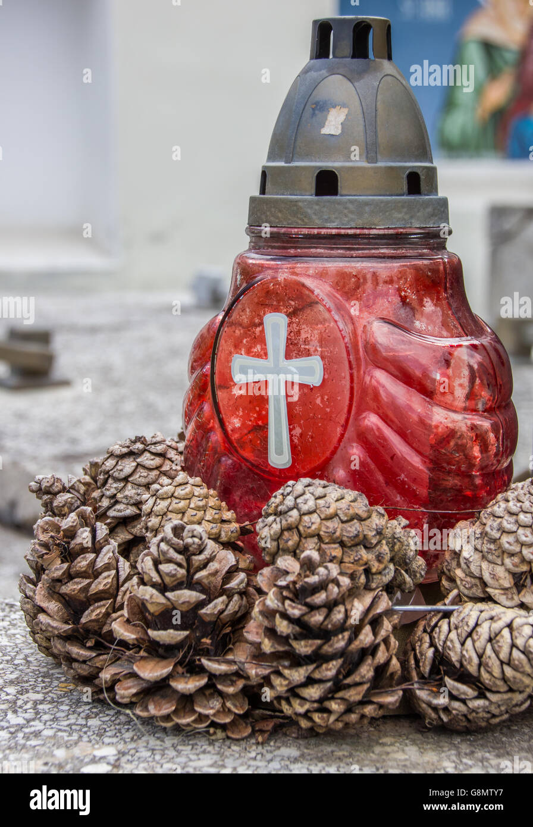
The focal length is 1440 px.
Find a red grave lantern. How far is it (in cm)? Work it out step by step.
Location: (353, 315)
Endpoints: (336, 17), (431, 576)
Apparent size = √((431 − 336)² + (576 − 17)²) = 567 px
True size ≈ 21.2 cm
Depth = focal length × true size ÷ apparent size = 1440 × 21.2 ÷ 567 = 53.8 cm
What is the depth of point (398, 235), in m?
0.541
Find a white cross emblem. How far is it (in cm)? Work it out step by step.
Location: (278, 382)
Endpoints: (274, 313), (281, 466)
Apparent size = √((281 − 274)² + (466 − 313)²) = 153 px
True size ≈ 5.8 cm
Depth = focal length × true size ÷ apparent size = 1440 × 5.8 ÷ 153 = 54.6 cm
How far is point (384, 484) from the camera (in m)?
0.540
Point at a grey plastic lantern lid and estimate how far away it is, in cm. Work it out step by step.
Location: (348, 139)
Endpoints: (345, 226), (356, 18)
Apparent size = √((356 − 345)² + (226 − 18)²) = 208 px
True size ≈ 7.8 cm
Depth = focal length × true size ÷ apparent size = 1440 × 7.8 ÷ 208 = 54.0 cm
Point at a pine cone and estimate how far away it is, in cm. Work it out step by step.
Location: (185, 633)
Endpoints: (184, 727), (188, 526)
Apparent size = √((188 − 184)² + (727 − 526)²) = 201 px
True size ≈ 7.0 cm
Depth = focal length × true size ÷ apparent size = 1440 × 7.0 ÷ 201 = 50.1 cm
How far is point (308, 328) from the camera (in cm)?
53.9
